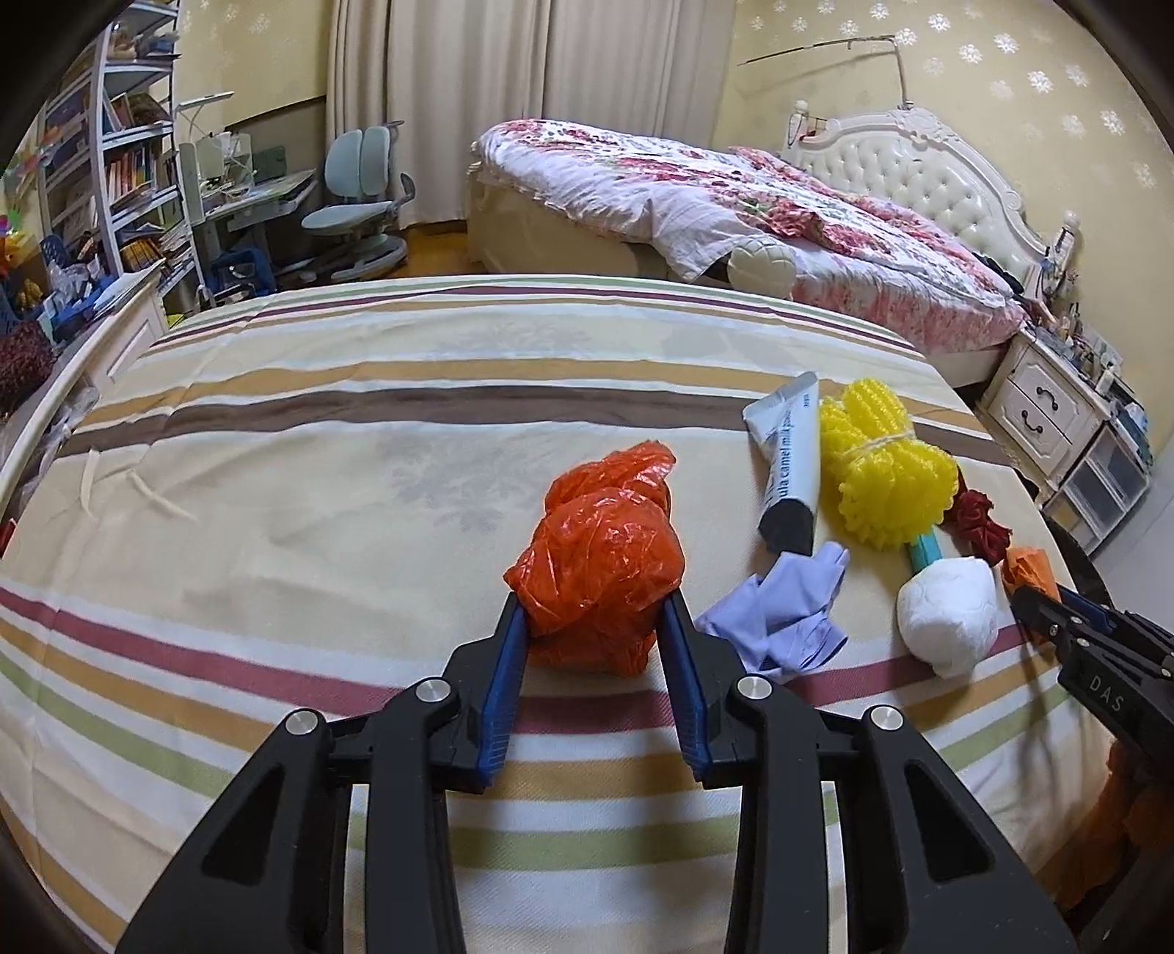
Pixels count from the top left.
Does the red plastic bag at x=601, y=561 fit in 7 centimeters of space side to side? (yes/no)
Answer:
Yes
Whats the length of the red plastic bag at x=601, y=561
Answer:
It's 7.3 centimeters long.
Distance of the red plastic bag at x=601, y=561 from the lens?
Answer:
Roughly 10.6 centimeters from the viewpoint.
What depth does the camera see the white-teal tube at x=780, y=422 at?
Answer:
Around 17.7 centimeters.
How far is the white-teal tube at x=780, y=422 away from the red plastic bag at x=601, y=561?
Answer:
The distance is about 11.5 centimeters.
